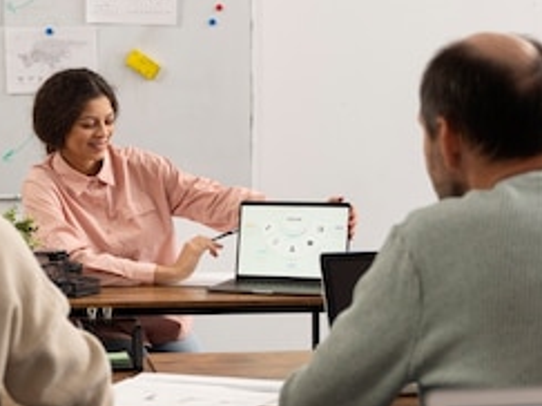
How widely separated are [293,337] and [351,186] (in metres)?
0.64

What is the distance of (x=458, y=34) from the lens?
5.48 meters

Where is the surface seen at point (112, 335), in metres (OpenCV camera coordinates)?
(-0.46, 0.39, 4.00)

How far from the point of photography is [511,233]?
193cm

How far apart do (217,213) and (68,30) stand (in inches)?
38.2

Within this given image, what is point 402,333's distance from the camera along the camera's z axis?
1.97 m

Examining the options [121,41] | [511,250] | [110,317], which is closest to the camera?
[511,250]

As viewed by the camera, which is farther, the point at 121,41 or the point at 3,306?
the point at 121,41

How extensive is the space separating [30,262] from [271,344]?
10.8 feet

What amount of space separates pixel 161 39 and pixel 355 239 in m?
1.08

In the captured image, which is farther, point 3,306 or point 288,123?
point 288,123

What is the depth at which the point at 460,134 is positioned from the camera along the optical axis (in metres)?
2.12

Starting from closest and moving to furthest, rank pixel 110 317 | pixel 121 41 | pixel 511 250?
pixel 511 250 → pixel 110 317 → pixel 121 41

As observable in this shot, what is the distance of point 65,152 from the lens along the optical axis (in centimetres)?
455

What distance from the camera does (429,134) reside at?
7.19 feet

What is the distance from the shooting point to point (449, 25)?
17.9ft

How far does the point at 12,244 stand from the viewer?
2.16 meters

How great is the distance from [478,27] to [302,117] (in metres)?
0.79

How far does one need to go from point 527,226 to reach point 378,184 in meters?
3.49

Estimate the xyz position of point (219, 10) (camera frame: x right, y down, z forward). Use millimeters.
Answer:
(-198, -739, 5312)

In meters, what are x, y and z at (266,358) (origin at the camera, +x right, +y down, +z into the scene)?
(-0.01, 0.35, 3.11)

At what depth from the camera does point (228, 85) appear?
17.6 feet

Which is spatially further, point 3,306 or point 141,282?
point 141,282
